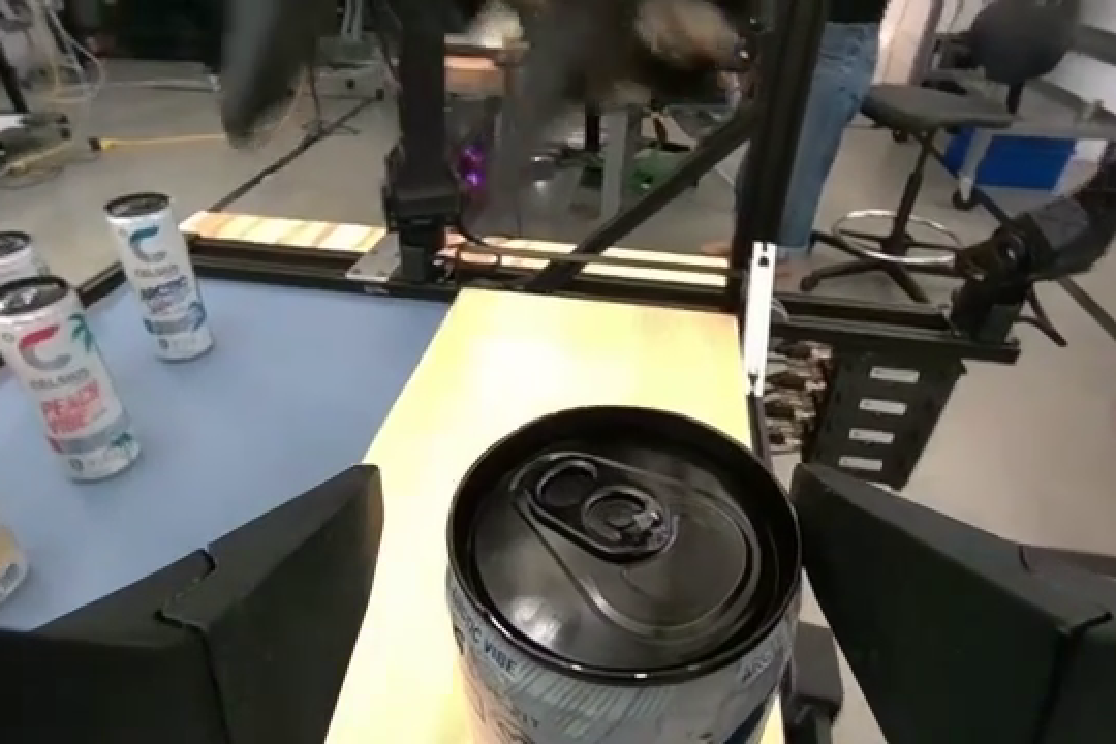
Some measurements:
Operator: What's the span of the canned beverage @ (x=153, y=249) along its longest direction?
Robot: 16.8 centimetres
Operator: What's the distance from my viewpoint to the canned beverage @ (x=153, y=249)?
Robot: 60.7 centimetres
